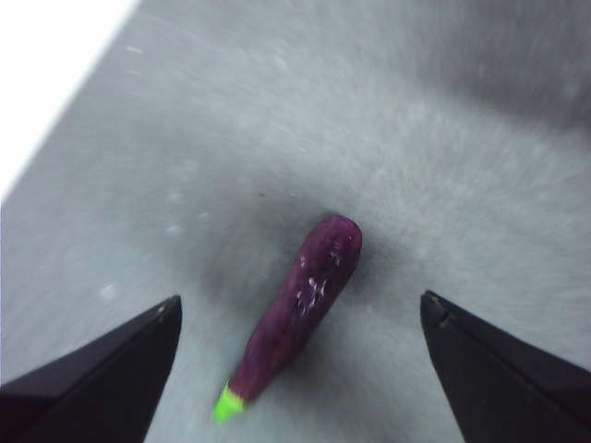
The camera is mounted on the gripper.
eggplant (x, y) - (305, 301)
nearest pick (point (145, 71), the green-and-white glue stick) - not in frame
